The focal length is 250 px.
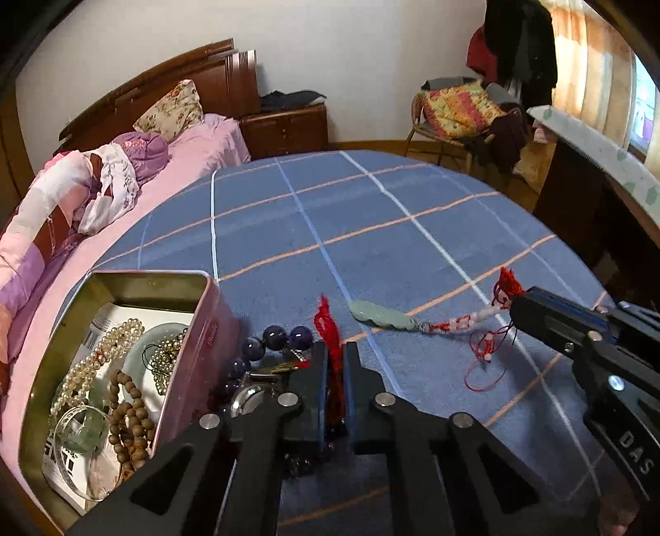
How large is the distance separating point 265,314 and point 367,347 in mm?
72

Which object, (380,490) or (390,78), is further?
(390,78)

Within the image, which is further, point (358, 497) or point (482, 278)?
point (482, 278)

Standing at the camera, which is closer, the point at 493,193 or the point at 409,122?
the point at 493,193

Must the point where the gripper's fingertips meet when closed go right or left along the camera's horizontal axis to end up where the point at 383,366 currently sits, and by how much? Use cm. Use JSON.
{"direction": "right", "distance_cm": 3.0}

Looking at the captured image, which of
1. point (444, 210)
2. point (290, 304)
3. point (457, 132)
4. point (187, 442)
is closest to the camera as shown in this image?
point (187, 442)

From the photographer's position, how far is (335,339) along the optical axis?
0.122 meters

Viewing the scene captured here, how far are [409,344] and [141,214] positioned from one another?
809 millimetres

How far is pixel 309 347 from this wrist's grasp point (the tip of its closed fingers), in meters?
0.013

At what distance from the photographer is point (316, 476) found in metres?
0.103

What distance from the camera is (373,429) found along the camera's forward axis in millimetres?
68

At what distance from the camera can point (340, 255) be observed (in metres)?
0.201

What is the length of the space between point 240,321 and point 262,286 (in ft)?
0.106

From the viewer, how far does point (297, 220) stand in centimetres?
23.1

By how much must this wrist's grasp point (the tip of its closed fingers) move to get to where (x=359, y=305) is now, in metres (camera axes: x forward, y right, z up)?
(0.038, 0.018, 0.021)

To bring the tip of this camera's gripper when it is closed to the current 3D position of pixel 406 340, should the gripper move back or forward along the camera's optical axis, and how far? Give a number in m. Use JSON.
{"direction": "forward", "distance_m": 0.021}

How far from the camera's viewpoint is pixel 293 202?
251 millimetres

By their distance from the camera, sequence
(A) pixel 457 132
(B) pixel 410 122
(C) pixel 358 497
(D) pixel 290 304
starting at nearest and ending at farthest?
(C) pixel 358 497 < (D) pixel 290 304 < (A) pixel 457 132 < (B) pixel 410 122

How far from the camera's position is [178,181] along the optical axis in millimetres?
721

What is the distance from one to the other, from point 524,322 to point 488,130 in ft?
4.145

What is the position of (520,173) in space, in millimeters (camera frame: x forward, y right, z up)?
(1555, 1585, 941)

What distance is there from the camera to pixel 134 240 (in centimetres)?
22.9

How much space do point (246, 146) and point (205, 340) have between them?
1.542 meters

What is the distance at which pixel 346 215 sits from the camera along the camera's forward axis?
0.234 meters

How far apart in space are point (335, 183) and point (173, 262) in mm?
190

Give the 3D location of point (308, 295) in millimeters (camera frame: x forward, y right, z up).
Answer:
(179, -17, -7)

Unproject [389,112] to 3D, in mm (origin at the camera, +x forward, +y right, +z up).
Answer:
(1634, 444, 1359)
